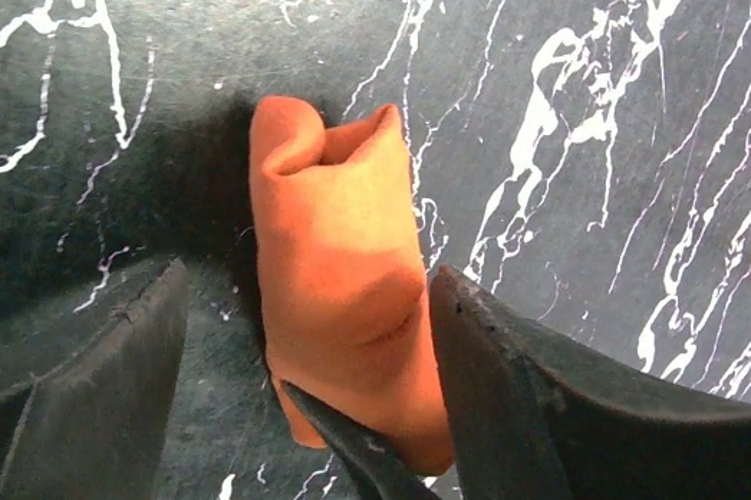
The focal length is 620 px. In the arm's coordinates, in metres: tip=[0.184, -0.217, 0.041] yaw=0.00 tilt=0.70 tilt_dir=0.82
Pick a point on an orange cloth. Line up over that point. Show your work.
Orange cloth: pixel (342, 267)
Going straight down, the gripper lands at: (306, 275)
Offset right in the picture ~ 0.005 m
Offset up in the picture ~ 0.004 m
Picture right, in the arm's axes = (cos(yaw), sin(yaw)) = (cos(0.00), sin(0.00)) = (1.000, 0.000)
Picture up, in the arm's axes = (-sin(yaw), cos(yaw)) = (0.000, 1.000)
Move = offset right * picture right + offset up * picture up = 0.005 * (1.000, 0.000) + 0.004 * (0.000, 1.000) = (0.005, 0.004) m
Target = tip + move = (0.184, -0.217) + (0.005, 0.004) = (0.189, -0.213) m
Length of the move = sqrt(0.005**2 + 0.004**2) = 0.006 m
Lined up before the move (within 0.02 m)? 0.006 < 0.02, so yes
